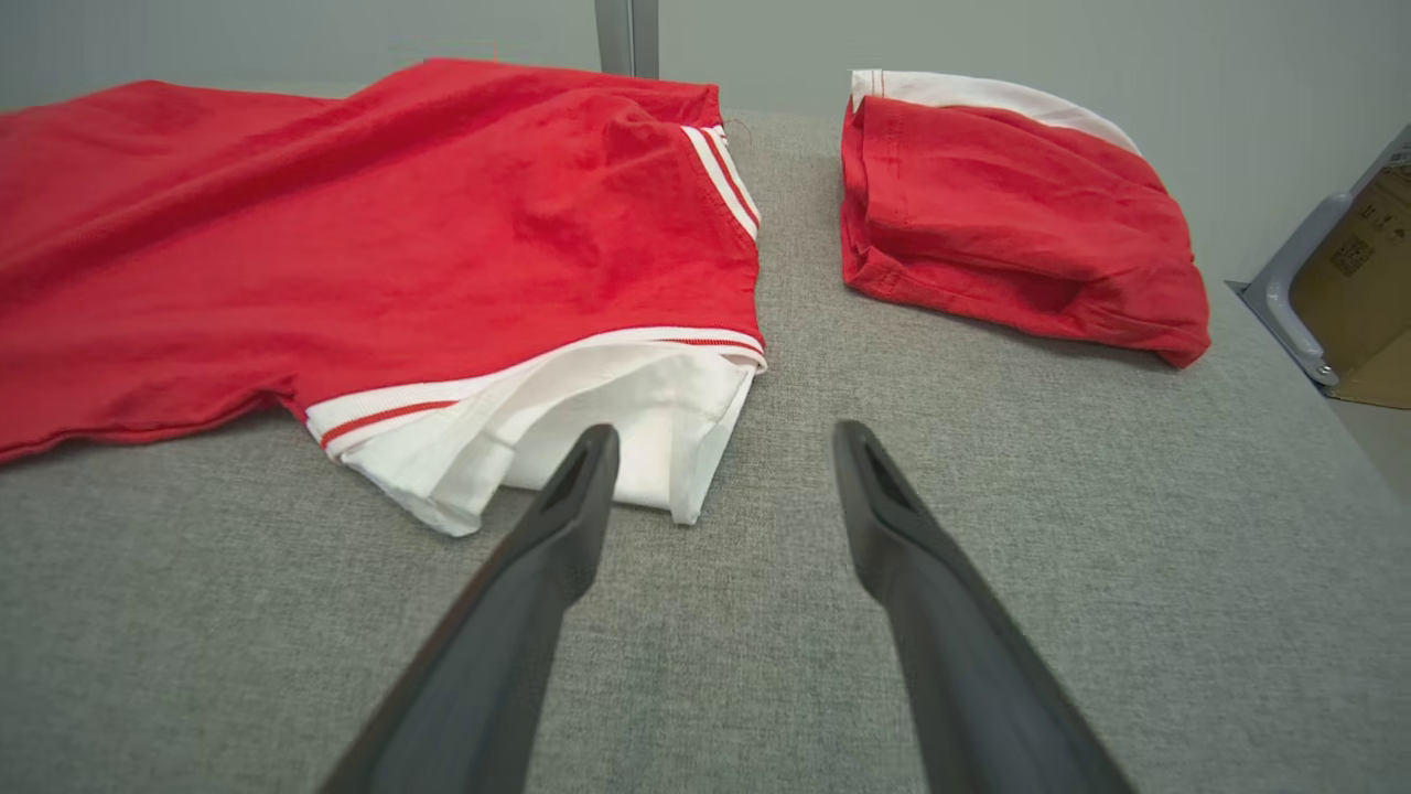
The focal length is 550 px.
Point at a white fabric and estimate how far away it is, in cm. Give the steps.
Location: (928, 89)
Edge pixels: (852, 81), (1114, 124)
Size in the image = √((1114 − 852)² + (124 − 81)²) = 266 px
True size ≈ 13.3 cm
Distance = focal length × true size / size in the image = 550 × 13.3 / 266 = 27.5 cm
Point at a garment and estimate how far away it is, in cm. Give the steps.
Location: (1016, 229)
Edge pixels: (843, 169), (1190, 246)
Size in the image = √((1190 − 843)² + (246 − 169)²) = 355 px
True size ≈ 15.3 cm
Distance = focal length × true size / size in the image = 550 × 15.3 / 355 = 23.7 cm
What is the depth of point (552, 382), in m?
0.16
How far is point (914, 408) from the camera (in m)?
0.20
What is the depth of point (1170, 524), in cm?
17.9
